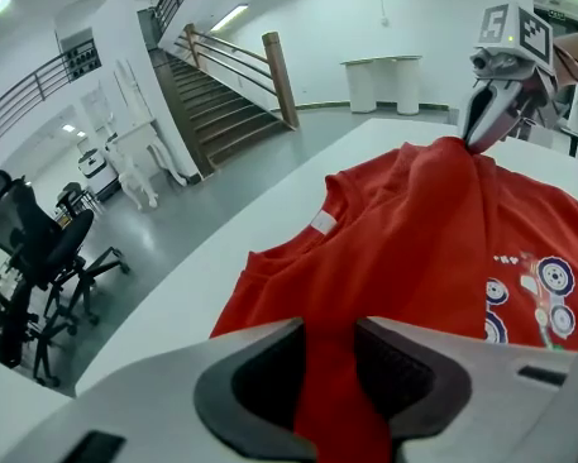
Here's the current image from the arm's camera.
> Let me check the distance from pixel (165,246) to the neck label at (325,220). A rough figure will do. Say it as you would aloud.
five feet
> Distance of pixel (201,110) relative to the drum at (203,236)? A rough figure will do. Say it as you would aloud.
not visible
